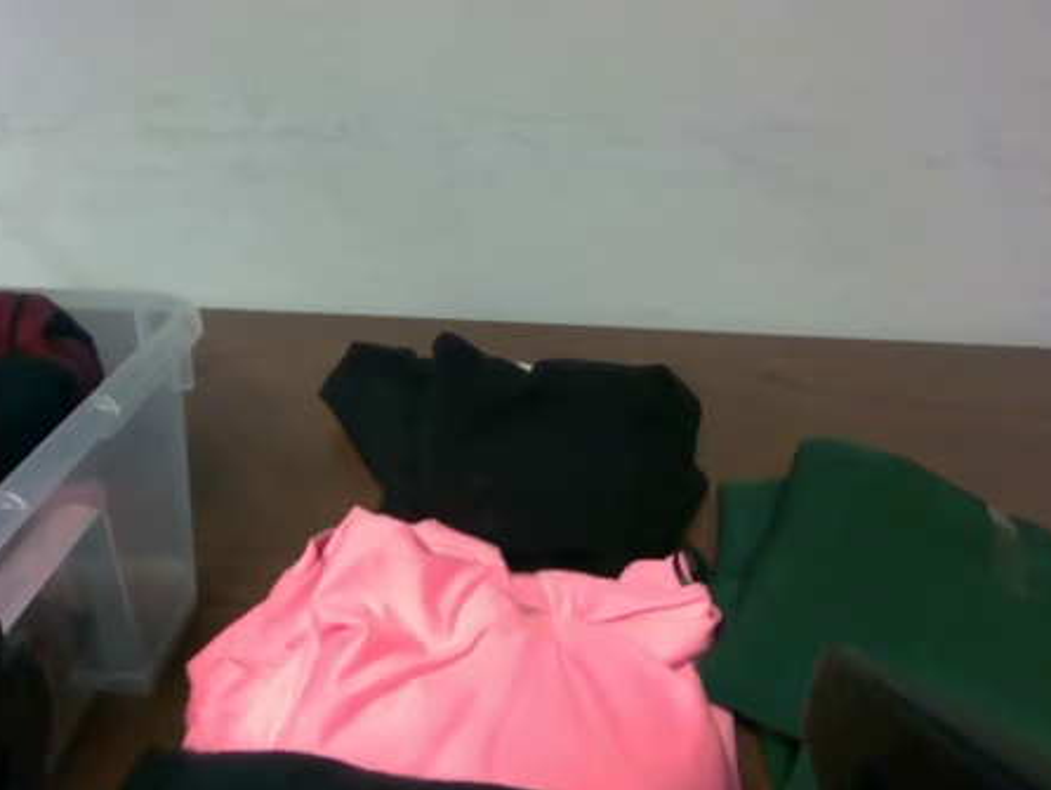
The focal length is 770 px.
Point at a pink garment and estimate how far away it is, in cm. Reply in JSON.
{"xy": [418, 663], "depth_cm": 27.1}
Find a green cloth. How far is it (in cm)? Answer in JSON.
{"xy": [873, 562], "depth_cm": 29.2}
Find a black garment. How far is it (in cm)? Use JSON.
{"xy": [538, 456], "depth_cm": 38.6}
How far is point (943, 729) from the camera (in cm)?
7.4
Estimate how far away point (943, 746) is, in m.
0.072
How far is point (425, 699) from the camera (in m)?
0.261
